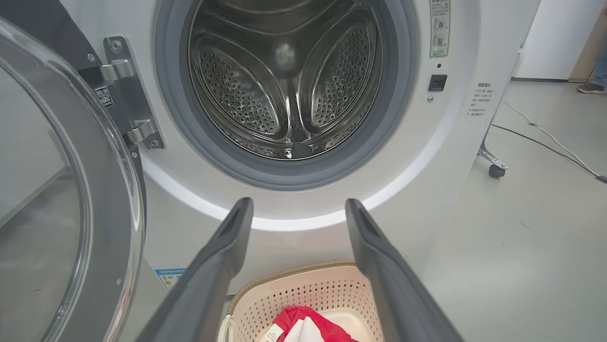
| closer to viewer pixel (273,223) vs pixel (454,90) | Pixel (454,90). |
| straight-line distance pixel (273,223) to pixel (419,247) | 0.302 m. |
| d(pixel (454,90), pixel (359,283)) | 0.371 m. |
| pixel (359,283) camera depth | 0.454 m. |
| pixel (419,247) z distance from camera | 0.475 m. |
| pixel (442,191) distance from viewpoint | 0.395 m. |
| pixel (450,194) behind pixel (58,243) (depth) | 0.220 m. |
